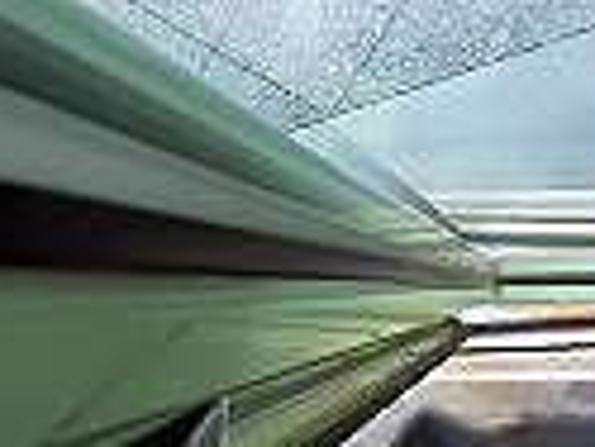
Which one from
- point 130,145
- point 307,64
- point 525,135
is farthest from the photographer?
point 307,64

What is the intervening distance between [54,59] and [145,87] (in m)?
0.04

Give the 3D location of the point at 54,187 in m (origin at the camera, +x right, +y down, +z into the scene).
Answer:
(-0.076, -0.011, 0.134)

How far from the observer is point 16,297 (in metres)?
0.13

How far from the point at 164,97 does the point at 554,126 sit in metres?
0.99

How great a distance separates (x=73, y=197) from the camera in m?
0.14

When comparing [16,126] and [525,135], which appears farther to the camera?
[525,135]

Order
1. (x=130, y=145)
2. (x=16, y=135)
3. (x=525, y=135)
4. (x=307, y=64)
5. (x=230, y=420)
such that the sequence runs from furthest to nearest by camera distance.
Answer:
1. (x=307, y=64)
2. (x=525, y=135)
3. (x=230, y=420)
4. (x=130, y=145)
5. (x=16, y=135)

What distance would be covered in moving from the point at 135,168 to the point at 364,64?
1073 millimetres

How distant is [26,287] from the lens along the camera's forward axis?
0.426ft

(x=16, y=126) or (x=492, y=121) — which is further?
(x=492, y=121)

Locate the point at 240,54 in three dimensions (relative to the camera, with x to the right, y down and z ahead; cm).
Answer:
(-16.8, -49.8, 126.1)

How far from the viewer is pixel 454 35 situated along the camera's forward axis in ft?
3.35

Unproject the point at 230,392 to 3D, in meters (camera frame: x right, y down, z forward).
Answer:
(-0.033, 0.083, 0.210)

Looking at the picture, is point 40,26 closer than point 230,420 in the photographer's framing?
Yes

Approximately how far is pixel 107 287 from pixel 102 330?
1.5 cm

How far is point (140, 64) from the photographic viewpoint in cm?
17.3

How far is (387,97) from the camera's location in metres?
1.13

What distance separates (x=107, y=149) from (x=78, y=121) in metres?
0.01

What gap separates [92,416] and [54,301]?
0.04 meters

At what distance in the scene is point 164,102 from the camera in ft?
0.60

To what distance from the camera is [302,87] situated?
1213 mm

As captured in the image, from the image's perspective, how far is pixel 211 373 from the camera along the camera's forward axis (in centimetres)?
19.7
